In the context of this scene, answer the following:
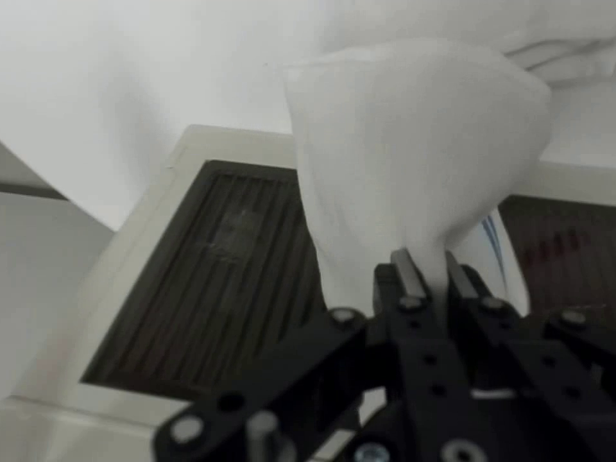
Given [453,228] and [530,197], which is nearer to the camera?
[453,228]

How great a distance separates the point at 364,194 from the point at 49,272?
74.3 centimetres

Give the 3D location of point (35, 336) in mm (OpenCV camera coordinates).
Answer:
(-389, 152, 700)

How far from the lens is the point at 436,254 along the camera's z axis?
0.518 feet

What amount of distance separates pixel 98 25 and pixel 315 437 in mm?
393

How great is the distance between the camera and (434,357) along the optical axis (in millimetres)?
97

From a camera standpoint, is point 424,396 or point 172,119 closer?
point 424,396

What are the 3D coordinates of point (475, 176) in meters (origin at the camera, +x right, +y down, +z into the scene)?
(0.058, -0.019, 0.160)

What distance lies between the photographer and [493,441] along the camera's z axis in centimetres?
7.3

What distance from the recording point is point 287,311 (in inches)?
11.54

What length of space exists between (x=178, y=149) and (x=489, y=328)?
0.353 meters

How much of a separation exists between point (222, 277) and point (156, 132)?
20.6 centimetres

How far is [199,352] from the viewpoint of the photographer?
0.911ft

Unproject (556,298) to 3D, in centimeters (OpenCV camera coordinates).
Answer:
(15.6, 4.2, 28.6)

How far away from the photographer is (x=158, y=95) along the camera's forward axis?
42.6 cm

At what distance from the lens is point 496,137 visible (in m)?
0.160

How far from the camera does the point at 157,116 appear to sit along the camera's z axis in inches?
17.43

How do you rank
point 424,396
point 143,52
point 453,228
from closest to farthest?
point 424,396 → point 453,228 → point 143,52

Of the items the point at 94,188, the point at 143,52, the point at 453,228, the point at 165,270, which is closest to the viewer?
the point at 453,228

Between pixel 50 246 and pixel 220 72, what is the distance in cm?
57.1

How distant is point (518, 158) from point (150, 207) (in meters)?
0.285

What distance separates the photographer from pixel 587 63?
30.8 centimetres

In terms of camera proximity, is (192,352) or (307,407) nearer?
(307,407)
